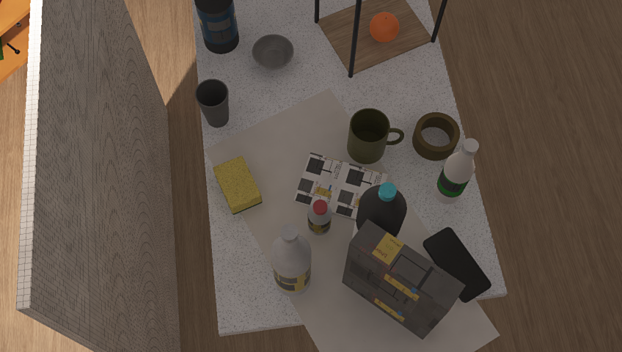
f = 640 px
Depth reading at the bottle at [319, 218]? Tell me briefly.
=> Depth: 4.3 feet.
In this image, which is closer: the mug at [370, 131] or pixel [187, 171]? Tell me briefly.
=> The mug at [370, 131] sits closer.
Compute the depth of the phone at [457, 262] in camera coordinates. Tell me briefly.
=> 4.5 feet, roughly.
In terms of distance to the camera, which is greater: pixel [554, 118] or pixel [131, 59]? Tell me briefly.
=> Pixel [554, 118] is more distant.
Is pixel [198, 254] set back farther from the camera than pixel [352, 150]? True or false?
=> true
If I'm looking through this camera, how far away is pixel [177, 224]? Tell me briefly.
=> I'd estimate 7.5 feet.
